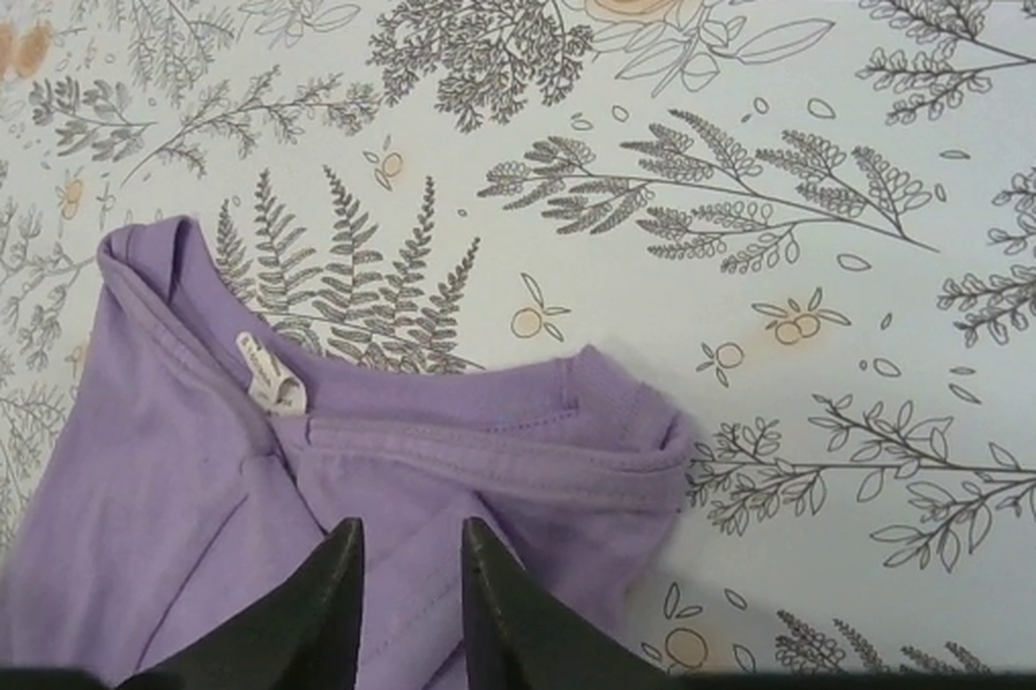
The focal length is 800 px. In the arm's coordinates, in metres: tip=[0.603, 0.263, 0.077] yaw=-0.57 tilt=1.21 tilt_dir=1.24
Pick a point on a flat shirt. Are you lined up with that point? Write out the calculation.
Flat shirt: pixel (153, 485)
Where the gripper would land, going straight down: (536, 561)
Gap right in the picture: about -0.139 m
Gap up in the picture: about 0.034 m
Picture right, in the arm's axes = (cos(yaw), sin(yaw)) = (cos(-0.57), sin(-0.57)) = (0.842, -0.540)
Picture up, in the arm's axes = (-sin(yaw), cos(yaw)) = (0.540, 0.842)
Move = gap right * picture right + gap up * picture up = -0.139 * (0.842, -0.540) + 0.034 * (0.540, 0.842) = (-0.099, 0.104) m
New position = tip + move = (0.603, 0.263) + (-0.099, 0.104) = (0.504, 0.367) m
Length of the move = sqrt((-0.099)^2 + 0.104^2) = 0.144 m
Lined up (within 0.02 m)? 0.144 >= 0.02, so no
